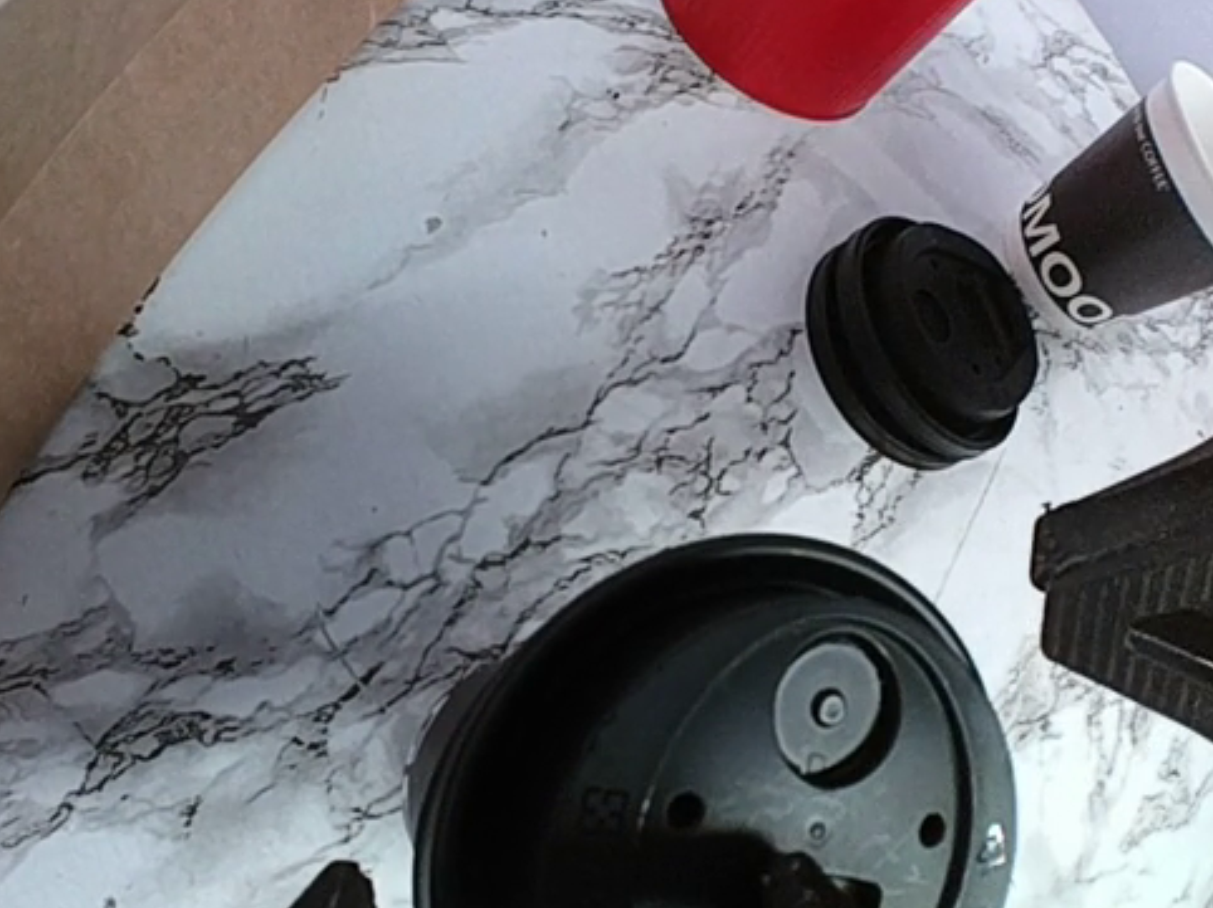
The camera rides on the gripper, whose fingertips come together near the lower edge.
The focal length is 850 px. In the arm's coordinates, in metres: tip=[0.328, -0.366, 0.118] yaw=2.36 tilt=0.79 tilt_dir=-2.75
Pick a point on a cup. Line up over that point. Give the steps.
Cup: at (1166, 212)
Where the gripper would land: (567, 898)
Offset right in the picture ≈ 0.247 m
Offset up in the picture ≈ 0.175 m
Picture right, in the arm's axes = (cos(yaw), sin(yaw)) = (cos(2.36), sin(2.36)) = (-0.710, 0.704)
Picture up, in the arm's axes = (-sin(yaw), cos(yaw)) = (-0.704, -0.710)
Move = offset right × picture right + offset up × picture up = 0.247 × (-0.710, 0.704) + 0.175 × (-0.704, -0.710) = (-0.299, 0.050) m
New position = tip + move = (0.328, -0.366) + (-0.299, 0.050) = (0.029, -0.316) m
Length of the move = √((-0.299)² + 0.050²) = 0.303 m
Lined up before the move (within 0.02 m)? 0.303 ≥ 0.02, so no
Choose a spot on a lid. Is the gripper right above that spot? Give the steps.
Lid: at (922, 338)
Where the gripper would land: (567, 898)
Offset right in the picture ≈ 0.148 m
Offset up in the picture ≈ 0.126 m
Picture right, in the arm's axes = (cos(yaw), sin(yaw)) = (cos(2.36), sin(2.36)) = (-0.710, 0.704)
Picture up, in the arm's axes = (-sin(yaw), cos(yaw)) = (-0.704, -0.710)
Move = offset right × picture right + offset up × picture up = 0.148 × (-0.710, 0.704) + 0.126 × (-0.704, -0.710) = (-0.194, 0.015) m
New position = tip + move = (0.328, -0.366) + (-0.194, 0.015) = (0.134, -0.351) m
Length of the move = √((-0.194)² + 0.015²) = 0.195 m
Lined up (within 0.02 m)? 0.195 ≥ 0.02, so no
